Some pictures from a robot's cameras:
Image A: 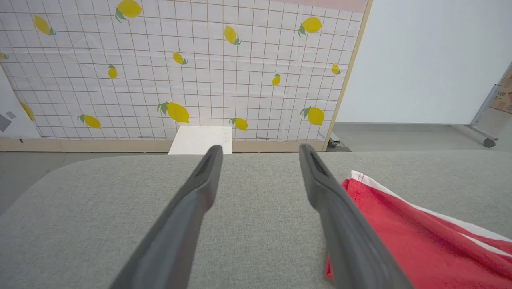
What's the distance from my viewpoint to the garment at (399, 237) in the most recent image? I'd say 21.1 cm.
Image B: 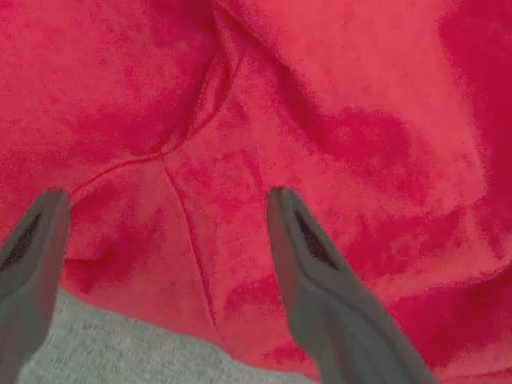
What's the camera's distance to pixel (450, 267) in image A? 18.2 cm or so.
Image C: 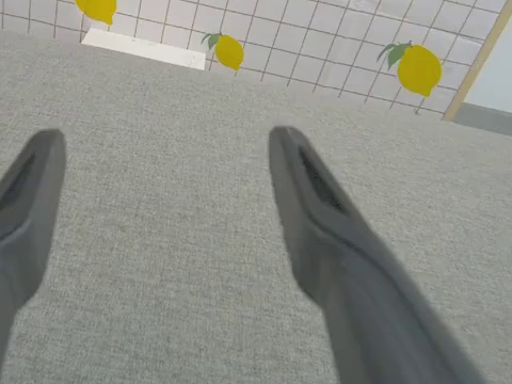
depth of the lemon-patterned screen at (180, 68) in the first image I'd estimate 64.7 cm.
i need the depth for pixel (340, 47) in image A The camera is 66.6 cm from pixel (340, 47) in image A.
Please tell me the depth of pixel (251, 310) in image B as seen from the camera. Looks like 14.4 cm.
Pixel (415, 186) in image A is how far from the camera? Pixel (415, 186) in image A sits about 30.2 cm away.
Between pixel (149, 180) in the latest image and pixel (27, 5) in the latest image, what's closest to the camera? Pixel (149, 180) in the latest image sits closer.
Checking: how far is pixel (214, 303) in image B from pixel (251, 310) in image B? That's roughly 1.1 cm.
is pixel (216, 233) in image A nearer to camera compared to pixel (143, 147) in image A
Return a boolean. true
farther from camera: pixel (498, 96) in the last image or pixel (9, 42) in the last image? Pixel (498, 96) in the last image is the farther one.
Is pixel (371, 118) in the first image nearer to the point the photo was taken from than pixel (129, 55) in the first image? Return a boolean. false
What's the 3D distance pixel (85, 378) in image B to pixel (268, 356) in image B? Roughly 5.1 cm.
